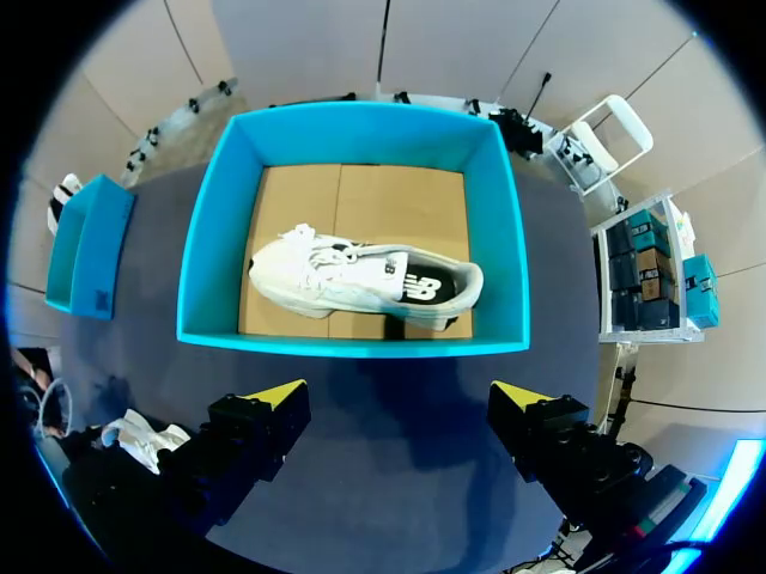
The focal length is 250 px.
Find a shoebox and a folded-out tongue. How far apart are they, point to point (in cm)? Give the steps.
Shoebox: pixel (328, 138), depth ≈ 30.9 cm
Folded-out tongue: pixel (381, 274), depth ≈ 25.7 cm
Gap in the image plane ≈ 22.6 cm
Depth gap = 30.9 − 25.7 = 5.2 cm
Distance = √(gap in the image plane² + depth gap²) = √(22.6² + 5.2²) = 23.2 cm
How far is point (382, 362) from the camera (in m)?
0.348
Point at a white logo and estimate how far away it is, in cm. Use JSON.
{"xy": [424, 287], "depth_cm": 32.1}
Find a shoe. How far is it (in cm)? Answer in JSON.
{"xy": [312, 274], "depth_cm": 26.4}
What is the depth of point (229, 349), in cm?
31.9
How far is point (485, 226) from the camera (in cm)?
32.9
